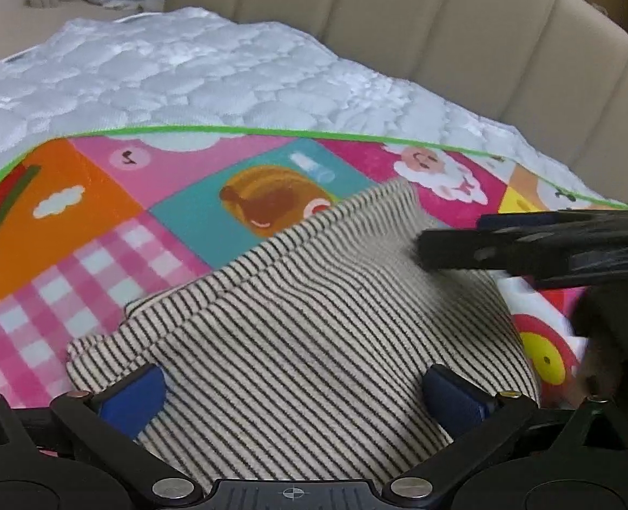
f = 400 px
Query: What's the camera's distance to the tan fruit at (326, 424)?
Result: I'd need a view that shows the tan fruit, and this one doesn't.
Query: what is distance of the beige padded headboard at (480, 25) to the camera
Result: The camera is 23.7 in from the beige padded headboard at (480, 25).
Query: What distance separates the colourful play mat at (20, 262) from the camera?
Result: Estimated at 7.3 in.
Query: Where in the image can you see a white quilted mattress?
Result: (183, 73)
